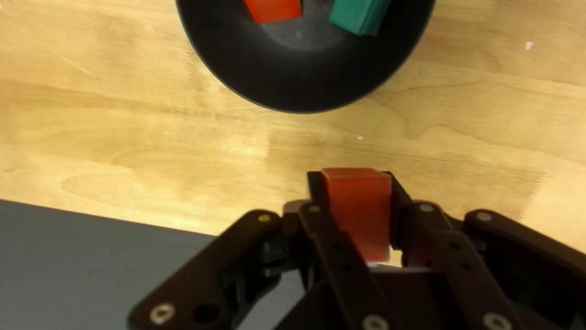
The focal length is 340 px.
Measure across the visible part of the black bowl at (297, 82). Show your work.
Physical size ≈ 14.6 cm
Edges: (200, 56), (408, 56)
Size in the image = 408 - 200 = 208 px
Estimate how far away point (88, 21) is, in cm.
30.0
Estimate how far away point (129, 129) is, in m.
0.34
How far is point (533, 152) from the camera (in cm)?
31.7
